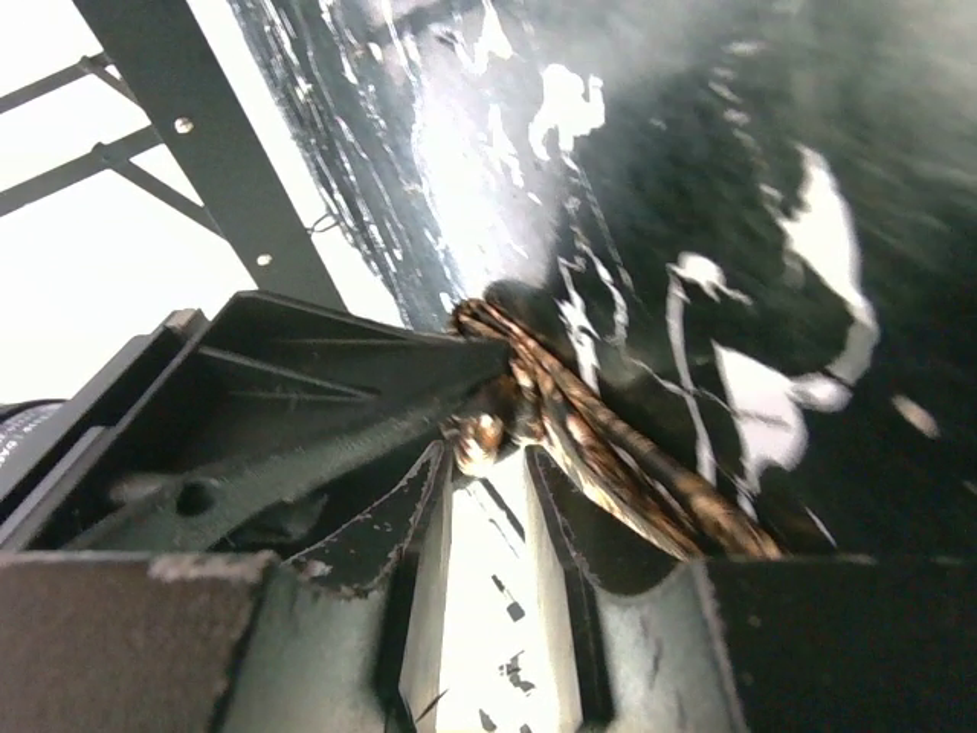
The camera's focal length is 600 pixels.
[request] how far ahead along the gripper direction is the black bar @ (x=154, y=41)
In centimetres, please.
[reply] 25.7 cm
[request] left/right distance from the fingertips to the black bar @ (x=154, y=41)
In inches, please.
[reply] 7.0 in left
